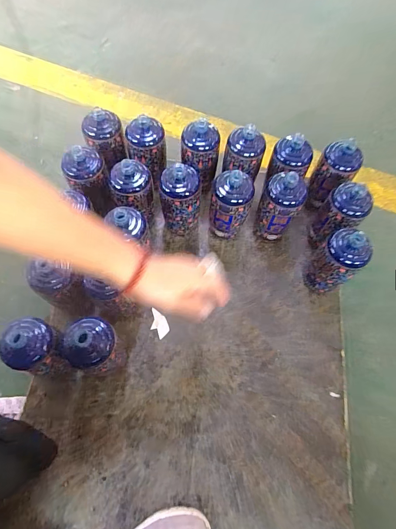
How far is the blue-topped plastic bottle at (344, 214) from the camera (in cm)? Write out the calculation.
Edges: (308, 231), (372, 197)
True size ~ 15.1 cm
Size in pixels = sqrt((372 - 308)**2 + (231 - 197)**2) = 72 px
Focal length ~ 330 px
Distance = focal length * true size / size in pixels = 330 * 15.1 / 72 = 69.2 cm
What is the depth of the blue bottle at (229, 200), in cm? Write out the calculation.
Edges: (235, 169), (227, 238)
True size ~ 14.4 cm
Size in pixels = sqrt((235 - 227)**2 + (238 - 169)**2) = 69 px
Distance = focal length * true size / size in pixels = 330 * 14.4 / 69 = 68.9 cm
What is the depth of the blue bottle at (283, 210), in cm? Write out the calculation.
Edges: (299, 175), (256, 235)
True size ~ 15.5 cm
Size in pixels = sqrt((299 - 256)**2 + (235 - 175)**2) = 74 px
Distance = focal length * true size / size in pixels = 330 * 15.5 / 74 = 69.1 cm
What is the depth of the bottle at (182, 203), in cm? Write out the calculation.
Edges: (180, 163), (180, 236)
True size ~ 15.2 cm
Size in pixels = 236 - 163 = 73 px
Distance = focal length * true size / size in pixels = 330 * 15.2 / 73 = 68.7 cm
